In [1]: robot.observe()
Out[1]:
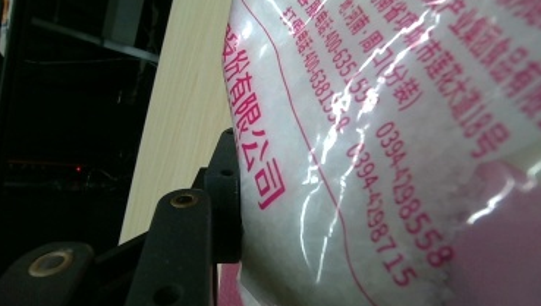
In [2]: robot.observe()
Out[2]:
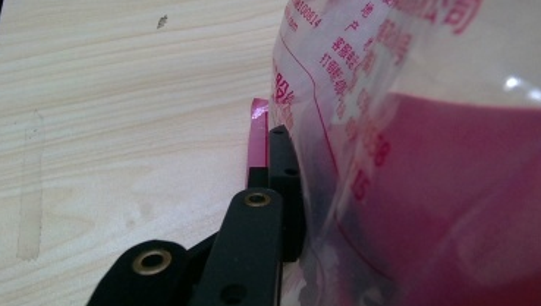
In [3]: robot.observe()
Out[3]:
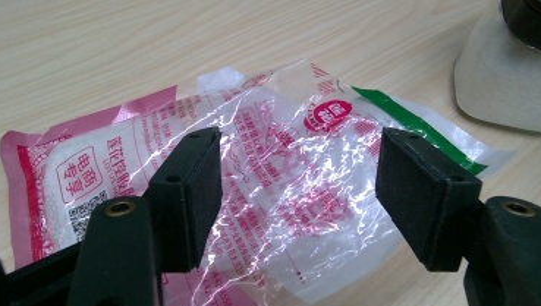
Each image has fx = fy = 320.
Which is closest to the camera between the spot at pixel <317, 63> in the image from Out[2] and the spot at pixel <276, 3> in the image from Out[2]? spot at pixel <317, 63> in the image from Out[2]
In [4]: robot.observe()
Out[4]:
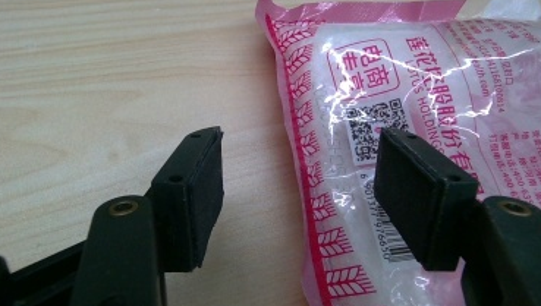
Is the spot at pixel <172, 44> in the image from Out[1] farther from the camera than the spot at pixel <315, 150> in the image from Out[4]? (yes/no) yes
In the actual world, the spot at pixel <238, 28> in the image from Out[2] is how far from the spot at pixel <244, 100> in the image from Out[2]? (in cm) 7.0
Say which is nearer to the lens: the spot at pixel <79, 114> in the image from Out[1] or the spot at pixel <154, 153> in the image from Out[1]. spot at pixel <154, 153> in the image from Out[1]
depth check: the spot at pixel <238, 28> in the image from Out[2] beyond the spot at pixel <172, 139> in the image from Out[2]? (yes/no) yes
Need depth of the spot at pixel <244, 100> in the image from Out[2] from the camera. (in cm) 19.4
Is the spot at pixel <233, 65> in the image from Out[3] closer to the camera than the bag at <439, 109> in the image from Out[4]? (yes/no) no
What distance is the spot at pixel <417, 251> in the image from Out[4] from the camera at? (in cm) 8.0
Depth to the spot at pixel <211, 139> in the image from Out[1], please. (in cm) 35.2
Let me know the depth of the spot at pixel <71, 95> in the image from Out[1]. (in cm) 153.7
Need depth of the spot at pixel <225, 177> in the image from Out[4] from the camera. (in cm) 12.6
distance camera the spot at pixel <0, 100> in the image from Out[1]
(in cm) 104.4
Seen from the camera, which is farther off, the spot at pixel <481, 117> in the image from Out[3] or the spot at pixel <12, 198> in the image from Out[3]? spot at pixel <481, 117> in the image from Out[3]
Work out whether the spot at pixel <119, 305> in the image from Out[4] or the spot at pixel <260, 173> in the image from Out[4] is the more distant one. spot at pixel <260, 173> in the image from Out[4]
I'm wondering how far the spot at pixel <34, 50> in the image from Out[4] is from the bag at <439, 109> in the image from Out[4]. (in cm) 17.1
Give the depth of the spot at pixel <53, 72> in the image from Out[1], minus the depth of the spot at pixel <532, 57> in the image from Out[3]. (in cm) 134.1
